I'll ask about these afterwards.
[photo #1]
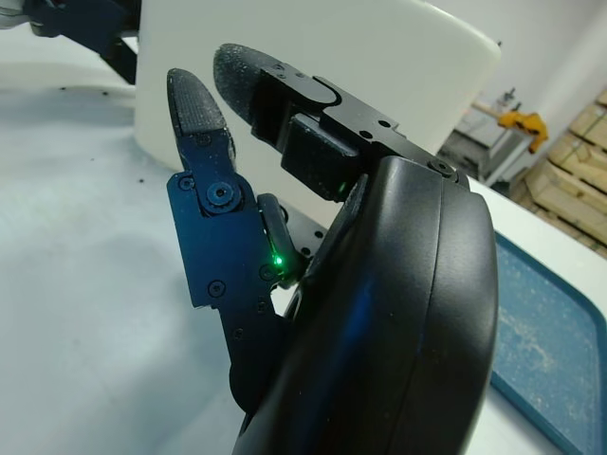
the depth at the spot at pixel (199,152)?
76 millimetres
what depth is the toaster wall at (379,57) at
160 millimetres
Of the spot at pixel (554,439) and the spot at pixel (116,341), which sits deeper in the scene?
the spot at pixel (554,439)
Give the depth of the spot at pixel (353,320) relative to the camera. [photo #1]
49 millimetres
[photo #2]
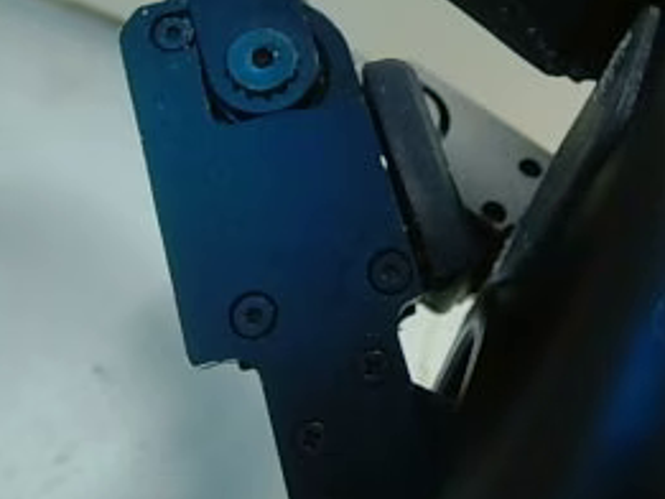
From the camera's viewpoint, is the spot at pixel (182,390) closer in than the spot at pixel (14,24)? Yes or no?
yes
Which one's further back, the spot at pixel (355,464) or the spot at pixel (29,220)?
the spot at pixel (29,220)
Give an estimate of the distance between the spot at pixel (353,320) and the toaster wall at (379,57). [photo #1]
161 millimetres
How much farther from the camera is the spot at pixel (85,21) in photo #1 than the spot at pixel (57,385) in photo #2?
68 millimetres
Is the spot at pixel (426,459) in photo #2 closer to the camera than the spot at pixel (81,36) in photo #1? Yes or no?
yes
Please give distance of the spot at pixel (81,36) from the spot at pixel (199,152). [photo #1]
245 millimetres
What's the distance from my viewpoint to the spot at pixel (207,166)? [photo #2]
76 millimetres
